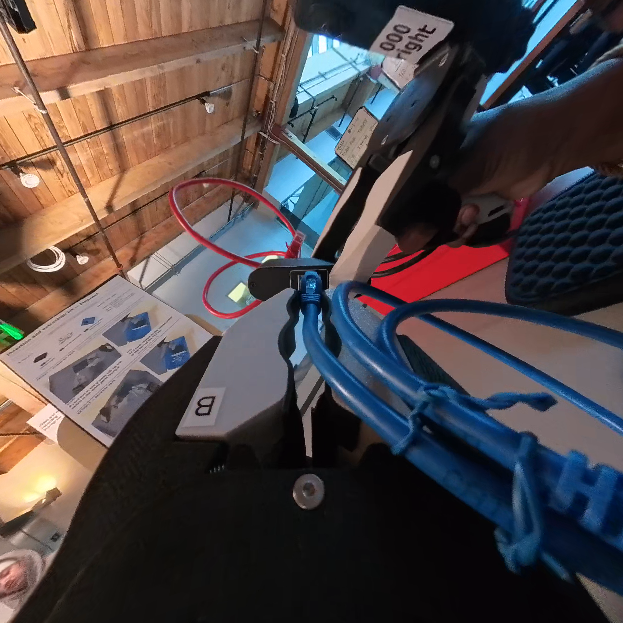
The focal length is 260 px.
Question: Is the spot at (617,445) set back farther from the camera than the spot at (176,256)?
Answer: No.

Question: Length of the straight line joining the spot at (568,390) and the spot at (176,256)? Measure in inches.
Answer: 222.9 in.

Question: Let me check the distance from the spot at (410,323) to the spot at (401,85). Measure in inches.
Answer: 106.9 in.

